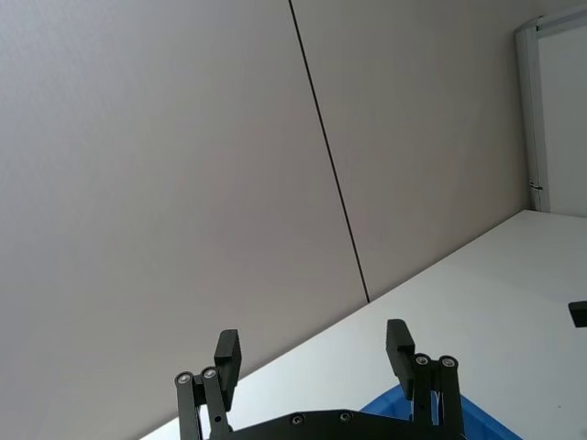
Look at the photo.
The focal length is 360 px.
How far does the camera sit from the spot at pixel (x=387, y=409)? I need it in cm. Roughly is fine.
32 cm.
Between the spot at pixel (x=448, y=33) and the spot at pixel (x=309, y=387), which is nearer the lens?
The spot at pixel (x=309, y=387).
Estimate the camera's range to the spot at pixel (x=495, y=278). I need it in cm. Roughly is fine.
56 cm.
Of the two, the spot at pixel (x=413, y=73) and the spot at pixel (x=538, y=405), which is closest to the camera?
The spot at pixel (x=538, y=405).
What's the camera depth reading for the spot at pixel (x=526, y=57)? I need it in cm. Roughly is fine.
63 cm.
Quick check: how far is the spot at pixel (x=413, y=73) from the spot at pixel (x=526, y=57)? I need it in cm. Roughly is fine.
23 cm.
